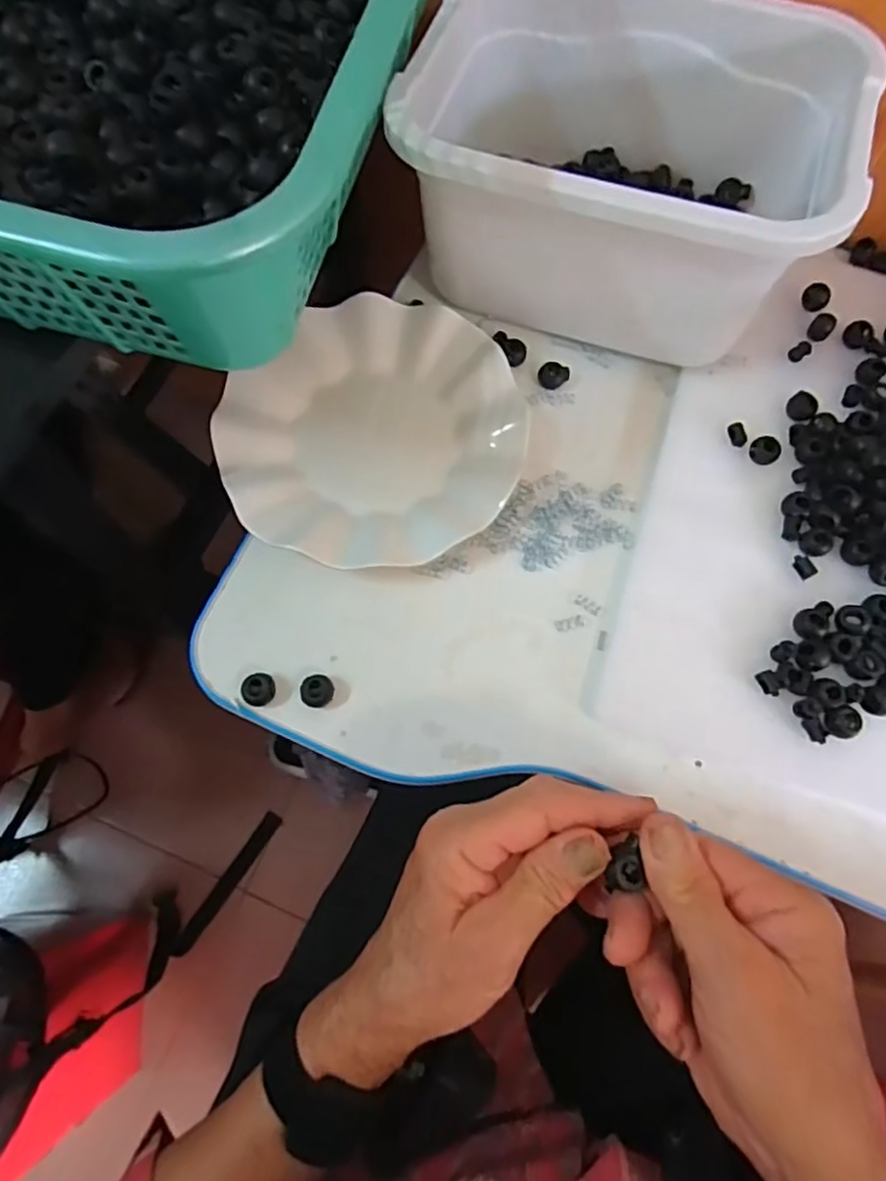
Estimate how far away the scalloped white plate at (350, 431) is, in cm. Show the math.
Opposite edges: (211, 427), (529, 427)
Physical size ≈ 19.5 cm
Apparent size = 529 − 211 = 318 px
Focal length ≈ 630 px
Distance from the camera = focal length × physical size ÷ apparent size = 630 × 19.5 ÷ 318 = 38.6 cm
